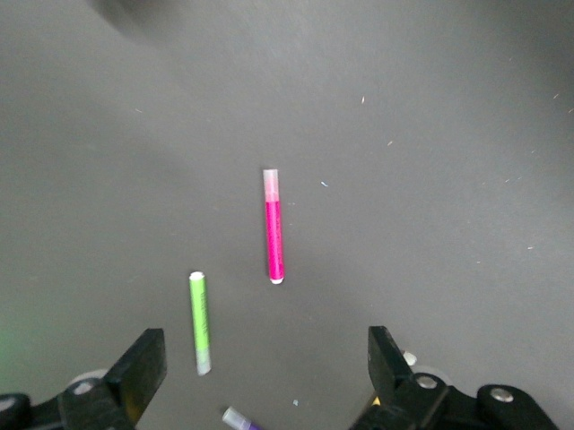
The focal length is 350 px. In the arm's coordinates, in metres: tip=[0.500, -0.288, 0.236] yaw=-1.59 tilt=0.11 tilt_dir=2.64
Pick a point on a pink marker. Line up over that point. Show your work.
Pink marker: pixel (273, 227)
Where the gripper would land: (291, 234)
Offset right in the image ≈ -0.018 m
Offset up in the image ≈ 0.012 m
Image right, in the arm's axes = (cos(yaw), sin(yaw)) = (cos(-1.59), sin(-1.59)) = (-0.019, -1.000)
Image up, in the arm's axes = (-sin(yaw), cos(yaw)) = (1.000, -0.019)
Move = offset right × image right + offset up × image up = -0.018 × (-0.019, -1.000) + 0.012 × (1.000, -0.019) = (0.012, 0.018) m
Target = tip + move = (0.500, -0.288) + (0.012, 0.018) = (0.512, -0.270) m
Distance to move = √(0.012² + 0.018²) = 0.022 m
Lined up to begin with (within 0.02 m)? 0.022 ≥ 0.02, so no
